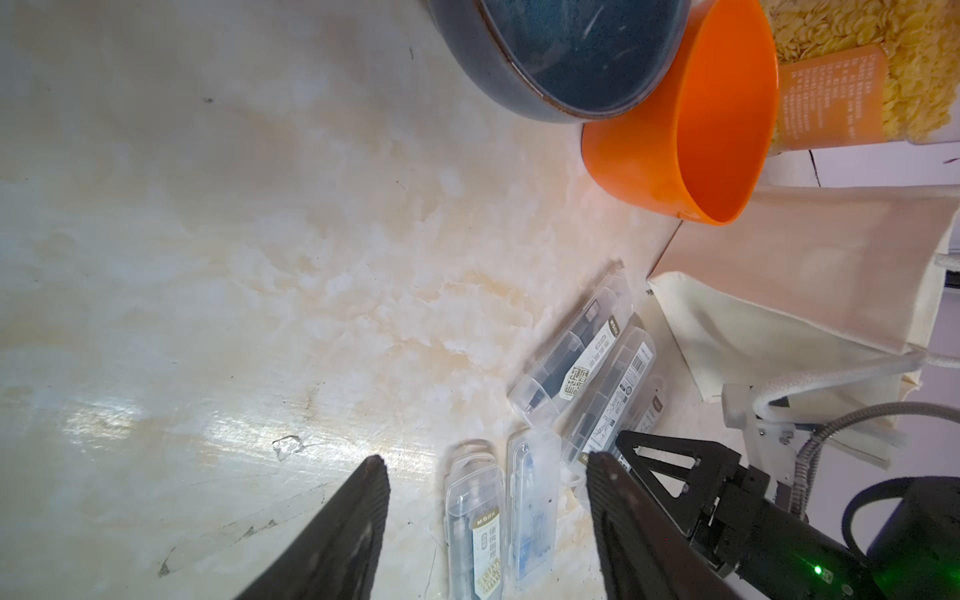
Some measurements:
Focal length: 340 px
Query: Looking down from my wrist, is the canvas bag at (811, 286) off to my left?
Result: No.
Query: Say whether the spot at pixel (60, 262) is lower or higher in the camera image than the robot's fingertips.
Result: Higher.
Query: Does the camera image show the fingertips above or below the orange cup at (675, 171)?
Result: Below.
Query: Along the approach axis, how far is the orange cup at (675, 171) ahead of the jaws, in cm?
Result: About 12.0 cm.
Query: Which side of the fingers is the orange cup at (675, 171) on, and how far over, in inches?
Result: 3.9 in right.
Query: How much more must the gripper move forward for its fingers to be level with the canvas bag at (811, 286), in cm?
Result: About 14.3 cm.
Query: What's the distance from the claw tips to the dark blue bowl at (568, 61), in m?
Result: About 0.203 m.
